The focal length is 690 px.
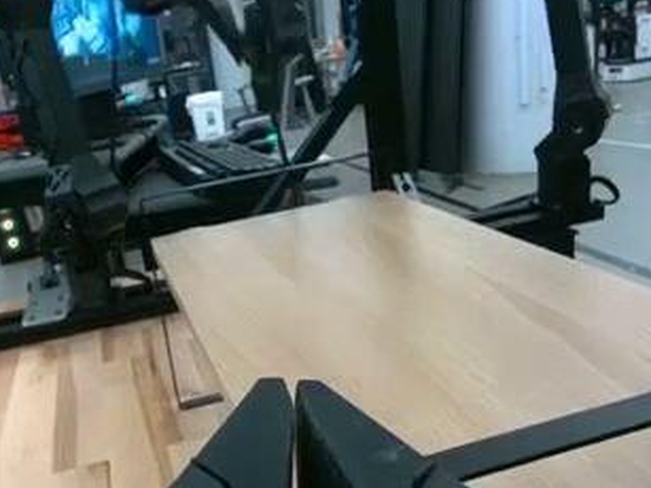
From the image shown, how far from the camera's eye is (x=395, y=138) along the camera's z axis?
829mm

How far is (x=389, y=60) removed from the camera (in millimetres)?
805

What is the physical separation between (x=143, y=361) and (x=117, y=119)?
0.838 metres

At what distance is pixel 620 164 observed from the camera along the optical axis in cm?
399.6

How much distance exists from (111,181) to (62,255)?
0.099 meters

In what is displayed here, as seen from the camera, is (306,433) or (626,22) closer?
(306,433)

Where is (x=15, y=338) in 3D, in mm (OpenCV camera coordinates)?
(-343, 104, 719)

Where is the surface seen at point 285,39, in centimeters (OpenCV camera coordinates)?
(-3.5, -16.7, 57.7)

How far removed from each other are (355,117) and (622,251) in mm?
2244

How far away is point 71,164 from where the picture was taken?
0.693 meters

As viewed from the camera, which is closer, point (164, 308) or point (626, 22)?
point (164, 308)

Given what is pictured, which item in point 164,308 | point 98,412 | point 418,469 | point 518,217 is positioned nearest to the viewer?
point 418,469

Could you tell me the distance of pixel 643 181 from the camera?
3.640 metres

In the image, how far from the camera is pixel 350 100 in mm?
809

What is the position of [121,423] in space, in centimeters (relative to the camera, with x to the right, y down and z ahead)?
(-16.6, 14.6, 53.7)

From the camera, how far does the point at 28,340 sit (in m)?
0.723

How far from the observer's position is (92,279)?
0.752 metres

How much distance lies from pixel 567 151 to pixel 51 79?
1.999 ft

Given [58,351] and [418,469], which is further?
[58,351]

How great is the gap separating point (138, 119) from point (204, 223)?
44.2cm

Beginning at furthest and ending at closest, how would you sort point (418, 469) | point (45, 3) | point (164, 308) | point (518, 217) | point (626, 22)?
point (626, 22) → point (518, 217) → point (164, 308) → point (45, 3) → point (418, 469)

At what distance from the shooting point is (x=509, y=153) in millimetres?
4564

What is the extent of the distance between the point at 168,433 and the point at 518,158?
4284 millimetres
